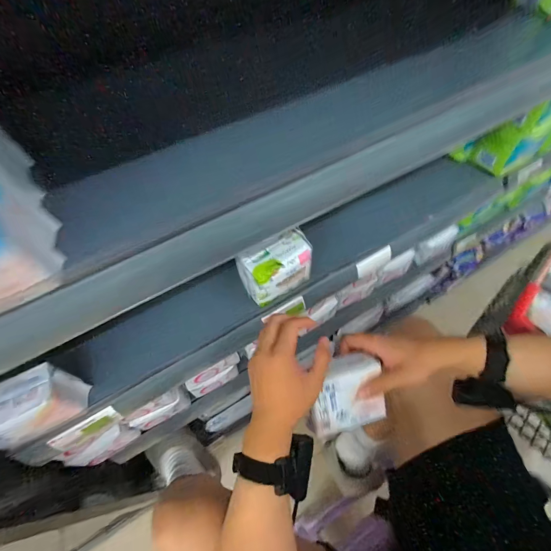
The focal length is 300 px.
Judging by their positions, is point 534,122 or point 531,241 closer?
point 534,122

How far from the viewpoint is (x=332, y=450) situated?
2.821ft

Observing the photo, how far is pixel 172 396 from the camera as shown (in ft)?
1.843

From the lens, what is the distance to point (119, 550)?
90.7cm

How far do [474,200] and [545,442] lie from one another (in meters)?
0.503

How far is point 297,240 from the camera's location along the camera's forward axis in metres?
0.469

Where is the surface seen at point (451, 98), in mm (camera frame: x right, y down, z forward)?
(349, -352, 598)

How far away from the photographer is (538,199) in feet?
3.160

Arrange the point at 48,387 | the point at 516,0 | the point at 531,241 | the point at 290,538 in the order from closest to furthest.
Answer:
the point at 290,538, the point at 48,387, the point at 516,0, the point at 531,241

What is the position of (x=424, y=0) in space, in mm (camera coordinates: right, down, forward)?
(269, -497, 545)

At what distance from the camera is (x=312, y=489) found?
2.746ft

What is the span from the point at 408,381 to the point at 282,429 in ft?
0.602

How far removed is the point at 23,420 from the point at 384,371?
1.479ft

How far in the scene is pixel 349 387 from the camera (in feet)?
1.342

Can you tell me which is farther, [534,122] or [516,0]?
[534,122]

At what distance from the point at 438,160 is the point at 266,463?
67.8cm

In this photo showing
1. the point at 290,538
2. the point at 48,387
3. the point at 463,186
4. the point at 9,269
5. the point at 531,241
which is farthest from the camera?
the point at 531,241

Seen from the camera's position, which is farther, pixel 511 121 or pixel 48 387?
pixel 511 121

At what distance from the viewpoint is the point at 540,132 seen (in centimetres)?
57.3

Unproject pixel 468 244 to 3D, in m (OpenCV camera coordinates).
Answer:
(0.569, -0.093, 0.890)

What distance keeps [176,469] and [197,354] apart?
0.424 m

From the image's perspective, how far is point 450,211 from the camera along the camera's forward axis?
27.55 inches
